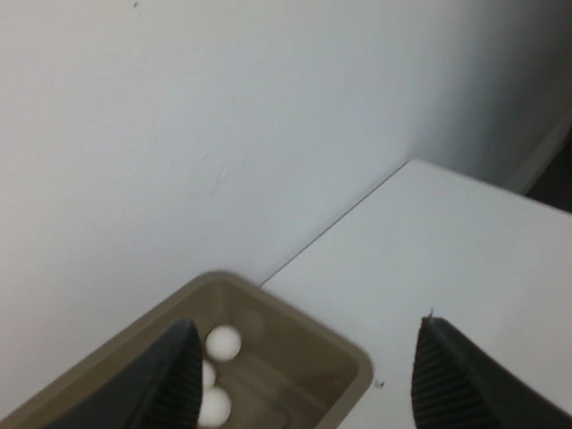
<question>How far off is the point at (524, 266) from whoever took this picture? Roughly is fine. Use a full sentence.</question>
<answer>Looking through the camera, the point at (524, 266) is about 0.74 m away.</answer>
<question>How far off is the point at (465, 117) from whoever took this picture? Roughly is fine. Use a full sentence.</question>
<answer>Looking through the camera, the point at (465, 117) is about 1.08 m away.</answer>
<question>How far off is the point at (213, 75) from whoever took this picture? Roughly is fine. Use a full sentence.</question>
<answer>Looking through the camera, the point at (213, 75) is about 0.51 m away.</answer>
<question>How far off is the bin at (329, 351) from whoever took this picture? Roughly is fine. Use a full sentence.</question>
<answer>Looking through the camera, the bin at (329, 351) is about 0.54 m away.</answer>
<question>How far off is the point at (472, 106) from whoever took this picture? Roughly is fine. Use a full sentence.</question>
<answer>Looking through the camera, the point at (472, 106) is about 1.10 m away.</answer>
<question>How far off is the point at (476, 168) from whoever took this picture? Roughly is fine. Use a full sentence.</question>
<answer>Looking through the camera, the point at (476, 168) is about 1.29 m away.</answer>
